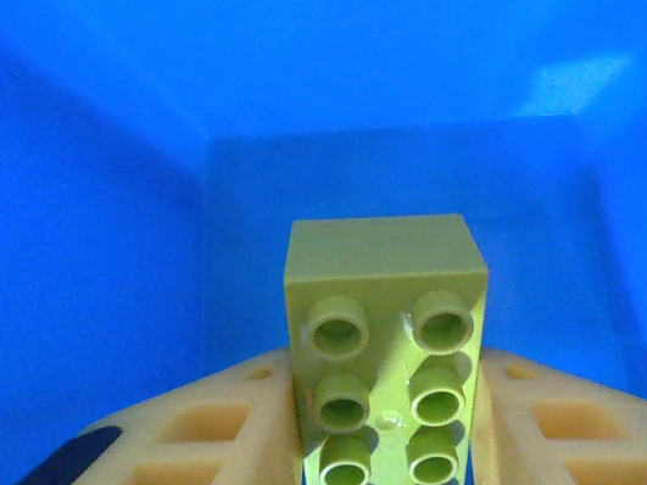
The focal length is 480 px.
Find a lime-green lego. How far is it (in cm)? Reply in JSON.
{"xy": [385, 291], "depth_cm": 7.1}
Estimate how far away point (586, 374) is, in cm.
14.2
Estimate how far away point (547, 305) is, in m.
0.148
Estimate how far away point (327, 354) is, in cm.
7.2
